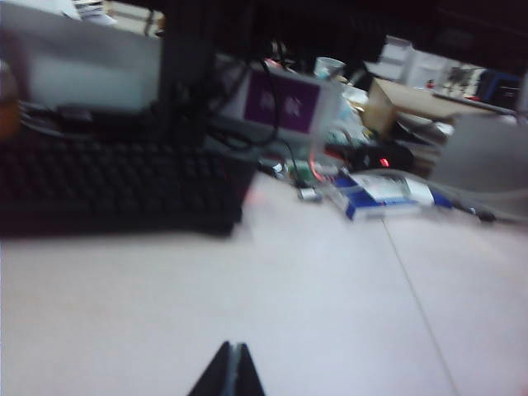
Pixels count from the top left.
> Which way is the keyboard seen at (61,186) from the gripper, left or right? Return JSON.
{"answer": "left"}
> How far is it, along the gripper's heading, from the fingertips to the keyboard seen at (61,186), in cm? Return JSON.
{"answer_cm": 29.8}
